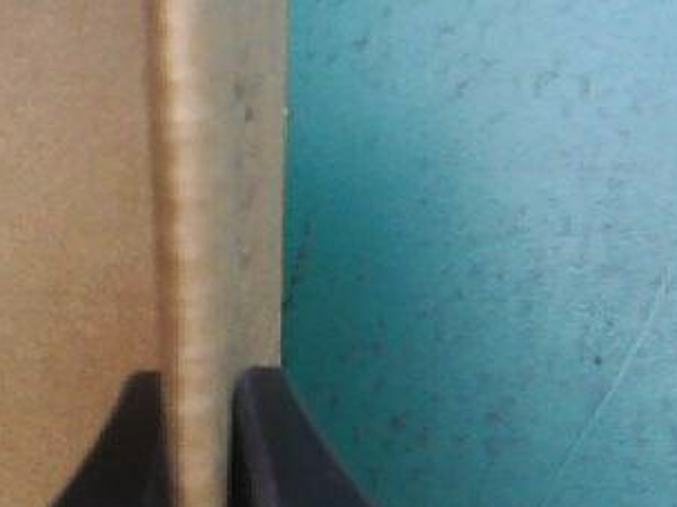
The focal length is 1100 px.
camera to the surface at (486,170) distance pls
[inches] Its depth is about 11.8 in.
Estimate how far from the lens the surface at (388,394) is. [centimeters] That's 29.7 cm.
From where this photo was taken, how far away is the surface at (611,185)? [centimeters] I'd estimate 29.4 cm.
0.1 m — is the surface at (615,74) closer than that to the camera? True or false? False.
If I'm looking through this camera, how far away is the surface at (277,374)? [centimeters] I'd estimate 11.9 cm.
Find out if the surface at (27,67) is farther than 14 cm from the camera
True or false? True.
